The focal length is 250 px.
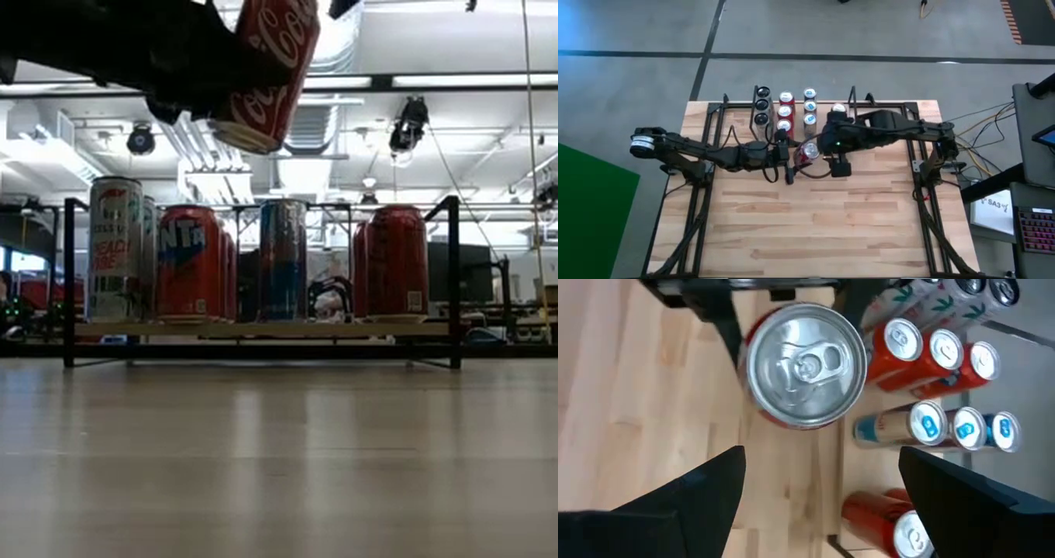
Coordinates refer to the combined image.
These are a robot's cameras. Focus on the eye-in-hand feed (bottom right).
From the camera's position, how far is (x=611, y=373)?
13.90 inches

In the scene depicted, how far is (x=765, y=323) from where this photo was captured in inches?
4.45

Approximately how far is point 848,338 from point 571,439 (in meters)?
0.394

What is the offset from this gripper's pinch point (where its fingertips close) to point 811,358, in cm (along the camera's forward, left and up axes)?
(1.2, 0.7, 4.6)

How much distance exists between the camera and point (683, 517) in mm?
60

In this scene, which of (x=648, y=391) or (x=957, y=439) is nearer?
(x=957, y=439)

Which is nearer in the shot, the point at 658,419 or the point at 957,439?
the point at 957,439

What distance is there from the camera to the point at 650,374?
368 mm

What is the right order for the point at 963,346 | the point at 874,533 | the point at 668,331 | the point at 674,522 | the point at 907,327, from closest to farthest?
1. the point at 674,522
2. the point at 874,533
3. the point at 907,327
4. the point at 963,346
5. the point at 668,331

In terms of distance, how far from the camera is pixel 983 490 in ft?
0.219

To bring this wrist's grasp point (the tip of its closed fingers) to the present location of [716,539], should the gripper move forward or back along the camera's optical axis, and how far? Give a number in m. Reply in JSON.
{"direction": "back", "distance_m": 0.030}

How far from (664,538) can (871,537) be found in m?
0.287

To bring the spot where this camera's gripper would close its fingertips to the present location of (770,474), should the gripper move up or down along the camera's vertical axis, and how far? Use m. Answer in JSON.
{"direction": "down", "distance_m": 0.075}

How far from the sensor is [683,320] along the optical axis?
0.394 metres

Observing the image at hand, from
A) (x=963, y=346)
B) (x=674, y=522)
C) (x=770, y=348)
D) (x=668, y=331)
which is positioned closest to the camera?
(x=674, y=522)

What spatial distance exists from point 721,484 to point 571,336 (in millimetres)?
418

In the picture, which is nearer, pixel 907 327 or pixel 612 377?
pixel 907 327

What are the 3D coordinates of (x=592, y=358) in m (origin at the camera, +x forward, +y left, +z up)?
(0.348, 0.297, 0.079)

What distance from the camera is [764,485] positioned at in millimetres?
396

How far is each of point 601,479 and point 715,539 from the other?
35.5 centimetres

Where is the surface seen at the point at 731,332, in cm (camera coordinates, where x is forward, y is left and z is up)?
(17.0, 5.0, 5.7)

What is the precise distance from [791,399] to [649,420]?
0.321 m

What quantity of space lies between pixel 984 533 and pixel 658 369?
1.372ft

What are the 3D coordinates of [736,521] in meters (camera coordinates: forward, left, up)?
(0.375, 0.102, -0.158)

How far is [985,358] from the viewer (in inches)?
13.63

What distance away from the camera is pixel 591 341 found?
351mm

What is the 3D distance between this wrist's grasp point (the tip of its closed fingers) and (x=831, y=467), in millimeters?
333
